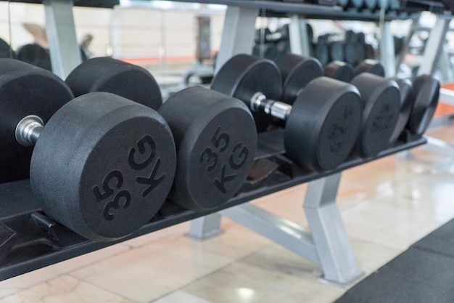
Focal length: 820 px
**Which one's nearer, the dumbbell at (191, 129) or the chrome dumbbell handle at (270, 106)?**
the dumbbell

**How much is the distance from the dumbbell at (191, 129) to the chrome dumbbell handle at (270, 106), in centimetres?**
39.2 cm

